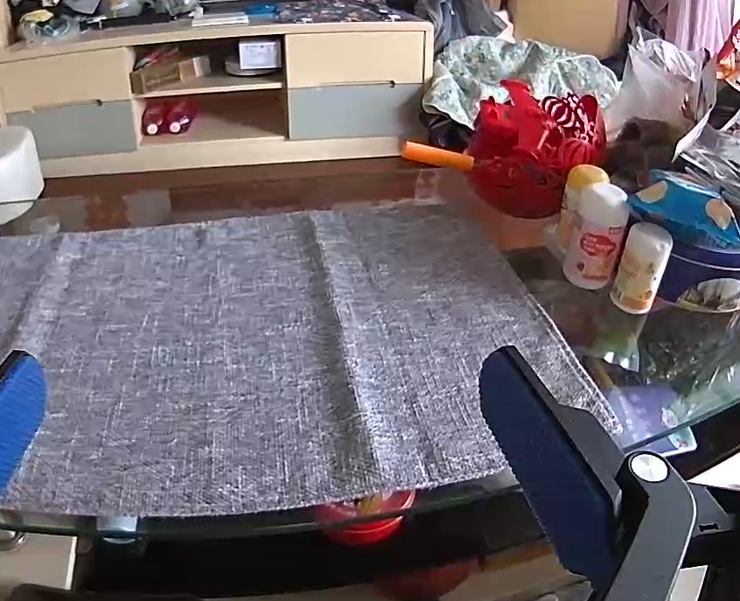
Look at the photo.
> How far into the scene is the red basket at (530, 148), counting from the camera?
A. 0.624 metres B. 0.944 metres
A
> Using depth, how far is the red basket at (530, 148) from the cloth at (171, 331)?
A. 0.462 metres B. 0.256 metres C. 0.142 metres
A
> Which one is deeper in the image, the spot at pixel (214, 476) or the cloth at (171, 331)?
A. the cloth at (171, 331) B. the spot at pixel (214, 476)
A
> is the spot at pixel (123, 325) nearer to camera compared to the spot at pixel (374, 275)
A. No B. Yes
B
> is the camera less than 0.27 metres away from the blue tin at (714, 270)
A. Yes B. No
B
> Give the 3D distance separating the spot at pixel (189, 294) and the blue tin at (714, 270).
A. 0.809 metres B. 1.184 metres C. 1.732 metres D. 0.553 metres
D
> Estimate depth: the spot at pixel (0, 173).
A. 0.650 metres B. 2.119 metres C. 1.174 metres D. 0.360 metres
C
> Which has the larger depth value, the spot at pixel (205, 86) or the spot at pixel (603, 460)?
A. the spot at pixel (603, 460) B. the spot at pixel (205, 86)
B
